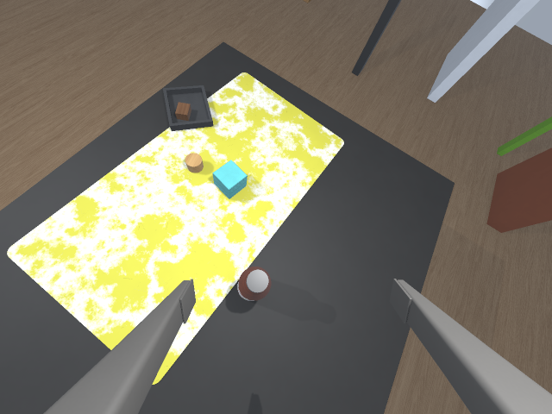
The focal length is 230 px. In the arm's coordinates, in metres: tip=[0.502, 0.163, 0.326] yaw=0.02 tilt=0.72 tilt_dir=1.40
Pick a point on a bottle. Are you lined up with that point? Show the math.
Bottle: pixel (254, 284)
Where the gripper would land if it went straight down: (255, 296)
Gap right in the image ≈ -0.005 m
Gap up in the image ≈ 0.016 m
Image right, in the arm's axes = (cos(yaw), sin(yaw)) = (cos(0.02), sin(0.02)) = (1.000, 0.020)
Image up, in the arm's axes = (-sin(yaw), cos(yaw)) = (-0.020, 1.000)
Move = gap right × image right + gap up × image up = -0.005 × (1.000, 0.020) + 0.016 × (-0.020, 1.000) = (-0.005, 0.016) m
Goal = tip + move = (0.502, 0.163) + (-0.005, 0.016) = (0.497, 0.179) m
Length of the move = √((-0.005)² + 0.016²) = 0.017 m
Lined up (within 0.02 m)? 0.017 < 0.02, so yes
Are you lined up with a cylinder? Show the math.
Cylinder: pixel (194, 163)
Where the gripper would land if it went straight down: (255, 296)
Gap right in the image ≈ -0.130 m
Gap up in the image ≈ 0.264 m
Image right, in the arm's axes = (cos(yaw), sin(yaw)) = (cos(0.02), sin(0.02)) = (1.000, 0.020)
Image up, in the arm's axes = (-sin(yaw), cos(yaw)) = (-0.020, 1.000)
Move = gap right × image right + gap up × image up = -0.130 × (1.000, 0.020) + 0.264 × (-0.020, 1.000) = (-0.135, 0.261) m
Goal = tip + move = (0.502, 0.163) + (-0.135, 0.261) = (0.367, 0.424) m
Length of the move = √((-0.135)² + 0.261²) = 0.294 m
Lined up (within 0.02 m)? 0.294 ≥ 0.02, so no
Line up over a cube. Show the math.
Cube: pixel (229, 178)
Where the gripper would land if it went straight down: (255, 296)
Gap right in the image ≈ -0.054 m
Gap up in the image ≈ 0.221 m
Image right, in the arm's axes = (cos(yaw), sin(yaw)) = (cos(0.02), sin(0.02)) = (1.000, 0.020)
Image up, in the arm's axes = (-sin(yaw), cos(yaw)) = (-0.020, 1.000)
Move = gap right × image right + gap up × image up = -0.054 × (1.000, 0.020) + 0.221 × (-0.020, 1.000) = (-0.058, 0.220) m
Goal = tip + move = (0.502, 0.163) + (-0.058, 0.220) = (0.444, 0.383) m
Length of the move = √((-0.058)² + 0.220²) = 0.228 m
Lined up before moving (within 0.02 m)? 0.228 ≥ 0.02, so no
